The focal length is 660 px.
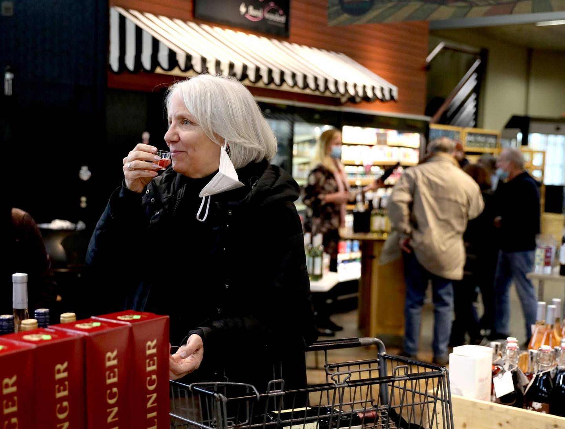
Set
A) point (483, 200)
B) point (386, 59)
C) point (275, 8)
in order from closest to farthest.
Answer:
point (483, 200)
point (275, 8)
point (386, 59)

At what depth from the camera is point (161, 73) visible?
659 centimetres

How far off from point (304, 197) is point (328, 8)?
3541mm

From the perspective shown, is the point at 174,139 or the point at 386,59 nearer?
the point at 174,139

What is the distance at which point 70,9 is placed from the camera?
5785mm

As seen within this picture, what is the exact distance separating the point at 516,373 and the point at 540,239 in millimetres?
3714

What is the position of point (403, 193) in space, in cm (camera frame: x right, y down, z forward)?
(104, -18, 569)

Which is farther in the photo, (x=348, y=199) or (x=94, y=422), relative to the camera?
(x=348, y=199)

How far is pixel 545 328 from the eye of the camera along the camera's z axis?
3.47 metres

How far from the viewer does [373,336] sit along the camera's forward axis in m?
6.42

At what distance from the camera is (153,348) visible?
1191 mm

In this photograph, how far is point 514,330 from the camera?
7.12m

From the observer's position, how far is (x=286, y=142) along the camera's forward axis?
7.97 m

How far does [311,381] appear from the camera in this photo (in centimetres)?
517

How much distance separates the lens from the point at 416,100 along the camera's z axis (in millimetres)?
10422

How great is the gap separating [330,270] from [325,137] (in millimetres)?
1429

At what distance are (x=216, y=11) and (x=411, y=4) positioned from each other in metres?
4.42

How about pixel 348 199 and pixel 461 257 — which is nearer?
pixel 461 257

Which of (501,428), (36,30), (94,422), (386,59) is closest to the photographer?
(94,422)

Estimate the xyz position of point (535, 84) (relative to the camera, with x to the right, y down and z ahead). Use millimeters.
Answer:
(6377, -3275, 16719)

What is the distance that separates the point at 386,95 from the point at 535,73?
32.7ft

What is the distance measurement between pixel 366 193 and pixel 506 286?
3.25 m

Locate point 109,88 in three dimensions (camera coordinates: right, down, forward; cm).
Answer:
(-162, -118, 623)
